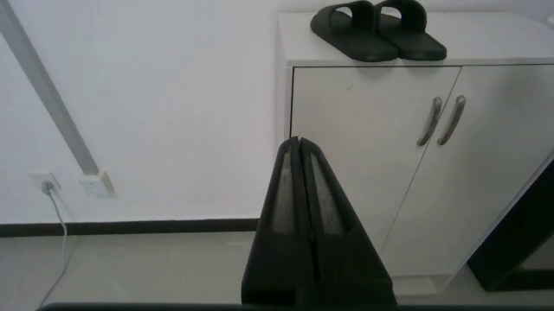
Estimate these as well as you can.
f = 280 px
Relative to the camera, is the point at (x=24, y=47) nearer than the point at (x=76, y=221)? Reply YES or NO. YES
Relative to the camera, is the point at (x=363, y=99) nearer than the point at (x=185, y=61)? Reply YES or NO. YES
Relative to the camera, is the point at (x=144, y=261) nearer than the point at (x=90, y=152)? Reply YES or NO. NO
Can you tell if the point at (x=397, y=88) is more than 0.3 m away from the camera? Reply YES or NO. YES
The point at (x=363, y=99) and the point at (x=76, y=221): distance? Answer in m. About 1.135 m, straight-line.
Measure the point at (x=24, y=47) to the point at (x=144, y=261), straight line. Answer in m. They're about 0.762 m apart.
